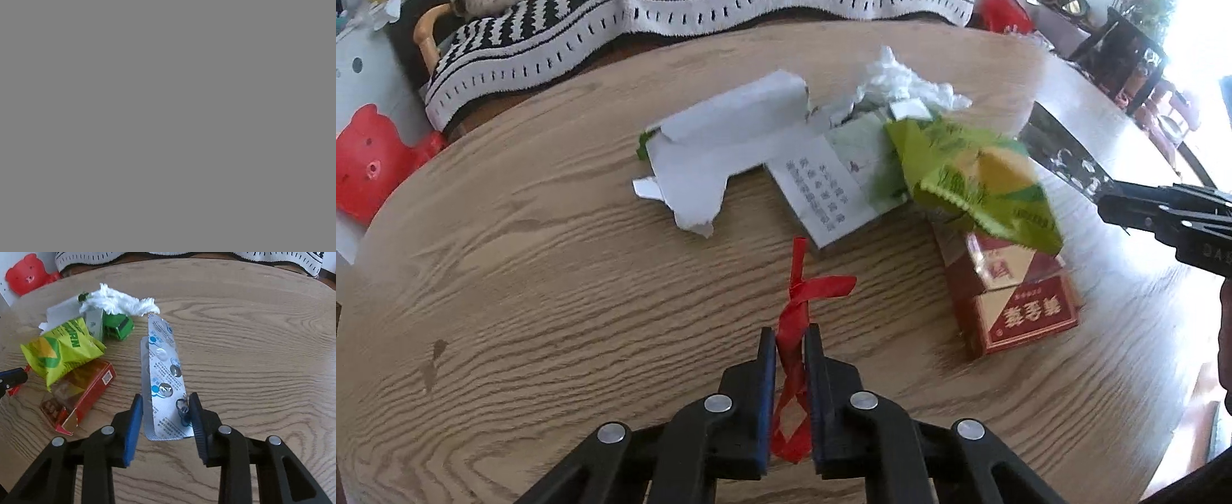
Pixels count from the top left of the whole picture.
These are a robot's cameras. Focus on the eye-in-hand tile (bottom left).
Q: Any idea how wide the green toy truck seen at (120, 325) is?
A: 4.2cm
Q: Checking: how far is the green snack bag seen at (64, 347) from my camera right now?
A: 14.1cm
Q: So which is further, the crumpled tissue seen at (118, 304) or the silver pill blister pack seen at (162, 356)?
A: the crumpled tissue
